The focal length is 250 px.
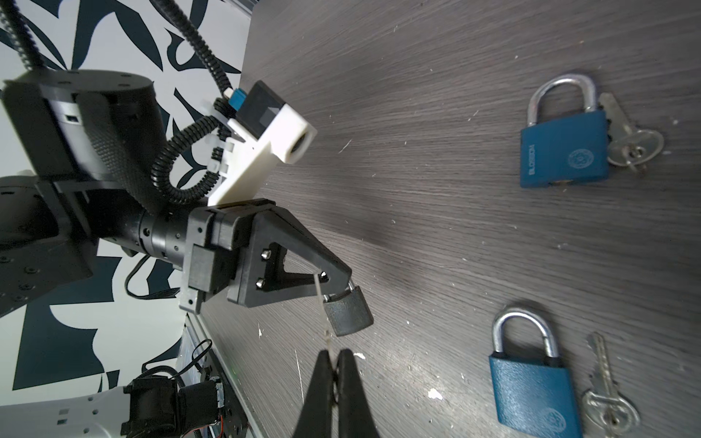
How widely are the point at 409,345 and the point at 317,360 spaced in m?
0.148

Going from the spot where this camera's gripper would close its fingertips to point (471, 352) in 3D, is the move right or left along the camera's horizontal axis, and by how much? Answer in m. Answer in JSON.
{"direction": "right", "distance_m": 0.097}

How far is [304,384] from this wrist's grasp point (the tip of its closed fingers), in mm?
241

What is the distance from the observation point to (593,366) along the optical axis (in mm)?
130

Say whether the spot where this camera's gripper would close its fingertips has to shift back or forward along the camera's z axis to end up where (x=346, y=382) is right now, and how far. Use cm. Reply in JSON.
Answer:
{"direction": "back", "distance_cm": 2.0}

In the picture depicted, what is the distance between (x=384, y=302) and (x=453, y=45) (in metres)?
0.221

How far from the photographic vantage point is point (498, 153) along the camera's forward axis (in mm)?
175

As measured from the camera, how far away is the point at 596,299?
0.432 feet

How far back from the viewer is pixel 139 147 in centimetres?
15.7

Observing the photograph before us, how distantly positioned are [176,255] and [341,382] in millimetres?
148

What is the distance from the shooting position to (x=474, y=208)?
0.595 ft

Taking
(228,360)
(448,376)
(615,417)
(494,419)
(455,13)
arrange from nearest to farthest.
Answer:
(615,417), (494,419), (448,376), (455,13), (228,360)

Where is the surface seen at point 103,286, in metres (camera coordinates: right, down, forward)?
(-0.524, 0.137, 0.555)

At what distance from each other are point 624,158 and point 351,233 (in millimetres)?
199

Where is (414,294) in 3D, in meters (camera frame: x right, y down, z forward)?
(0.067, 0.058, 0.207)

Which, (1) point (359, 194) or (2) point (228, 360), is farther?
(2) point (228, 360)

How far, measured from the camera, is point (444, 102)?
0.209 meters

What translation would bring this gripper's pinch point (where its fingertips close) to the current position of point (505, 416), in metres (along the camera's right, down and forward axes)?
(0.102, 0.057, 0.050)

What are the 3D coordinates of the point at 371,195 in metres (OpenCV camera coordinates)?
(0.038, -0.025, 0.255)

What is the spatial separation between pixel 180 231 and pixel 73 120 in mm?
78

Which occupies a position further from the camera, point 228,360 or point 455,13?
point 228,360

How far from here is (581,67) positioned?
14.8 centimetres

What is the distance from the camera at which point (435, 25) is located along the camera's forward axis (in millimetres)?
226

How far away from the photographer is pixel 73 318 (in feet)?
1.749

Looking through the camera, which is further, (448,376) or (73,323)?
(73,323)

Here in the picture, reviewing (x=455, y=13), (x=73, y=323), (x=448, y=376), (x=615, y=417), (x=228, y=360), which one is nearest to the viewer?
(x=615, y=417)

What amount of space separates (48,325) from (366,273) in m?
0.698
